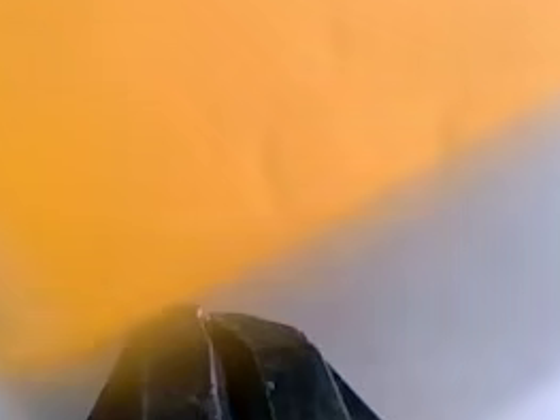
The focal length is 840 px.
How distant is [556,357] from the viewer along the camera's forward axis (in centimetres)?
11.7

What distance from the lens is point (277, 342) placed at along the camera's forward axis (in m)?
0.082

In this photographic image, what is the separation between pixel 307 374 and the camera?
0.255 feet

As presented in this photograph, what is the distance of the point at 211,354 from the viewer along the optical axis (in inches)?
3.16

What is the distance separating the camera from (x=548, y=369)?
0.378ft
